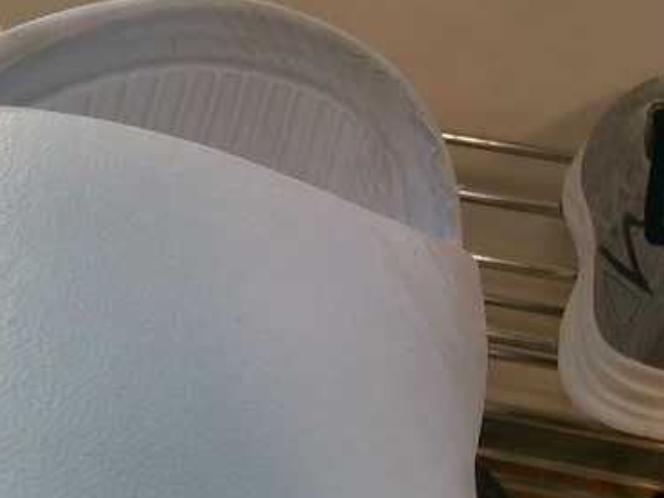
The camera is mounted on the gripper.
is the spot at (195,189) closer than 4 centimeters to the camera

No

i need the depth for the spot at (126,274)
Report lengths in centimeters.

The camera sees the spot at (126,274) at a depth of 6.8 centimeters.

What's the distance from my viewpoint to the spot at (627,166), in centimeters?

The depth of the spot at (627,166) is 35.2 centimeters.

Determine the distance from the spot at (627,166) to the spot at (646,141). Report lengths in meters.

In the real scene, the spot at (627,166) and the spot at (646,141) are separated by 0.016 meters, point to point.

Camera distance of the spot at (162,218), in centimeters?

Along the camera's viewing axis, the spot at (162,218) is 7.2 centimeters out.

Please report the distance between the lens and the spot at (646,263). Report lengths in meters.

Along the camera's viewing axis, the spot at (646,263) is 0.303 meters out.

